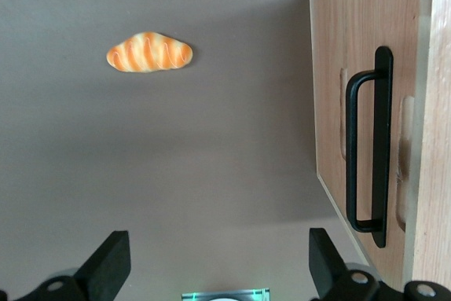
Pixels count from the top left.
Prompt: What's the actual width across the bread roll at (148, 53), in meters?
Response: 0.061 m.

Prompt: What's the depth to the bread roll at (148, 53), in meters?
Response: 0.479 m.

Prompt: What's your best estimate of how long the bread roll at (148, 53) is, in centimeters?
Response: 13.6 cm.

